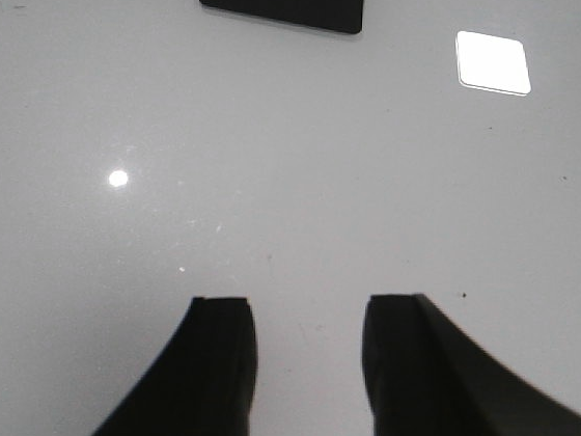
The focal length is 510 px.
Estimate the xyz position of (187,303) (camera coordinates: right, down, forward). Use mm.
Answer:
(-71, 59, 358)

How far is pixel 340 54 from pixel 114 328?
1.047 ft

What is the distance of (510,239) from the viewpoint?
0.417 meters

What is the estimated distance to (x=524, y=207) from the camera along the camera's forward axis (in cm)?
43.4

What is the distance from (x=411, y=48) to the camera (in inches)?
19.97

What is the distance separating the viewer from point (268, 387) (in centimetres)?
33.9

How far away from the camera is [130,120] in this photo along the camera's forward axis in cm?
42.2

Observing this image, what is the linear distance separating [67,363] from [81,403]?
0.086 ft

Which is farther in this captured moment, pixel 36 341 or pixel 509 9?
pixel 509 9

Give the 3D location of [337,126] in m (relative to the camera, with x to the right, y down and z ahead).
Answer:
(0.042, -0.081, 0.448)

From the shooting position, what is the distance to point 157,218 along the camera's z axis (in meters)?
0.385

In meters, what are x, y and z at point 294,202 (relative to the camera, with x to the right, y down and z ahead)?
(0.003, -0.012, 0.406)

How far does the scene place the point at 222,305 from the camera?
10.2 centimetres

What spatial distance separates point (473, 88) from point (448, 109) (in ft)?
0.136

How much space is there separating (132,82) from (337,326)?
0.881 ft

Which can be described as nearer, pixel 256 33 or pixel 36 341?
pixel 36 341

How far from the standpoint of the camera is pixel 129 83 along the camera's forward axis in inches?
17.30

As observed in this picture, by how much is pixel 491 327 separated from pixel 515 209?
0.363 ft

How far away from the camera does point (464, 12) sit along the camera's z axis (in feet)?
1.782

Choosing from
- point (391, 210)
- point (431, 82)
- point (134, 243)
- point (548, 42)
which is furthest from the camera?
point (548, 42)

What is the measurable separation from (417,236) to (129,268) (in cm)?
22.0

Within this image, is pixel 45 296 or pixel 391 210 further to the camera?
pixel 391 210

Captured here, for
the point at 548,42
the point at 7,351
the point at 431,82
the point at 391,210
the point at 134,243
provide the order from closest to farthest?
the point at 7,351
the point at 134,243
the point at 391,210
the point at 431,82
the point at 548,42
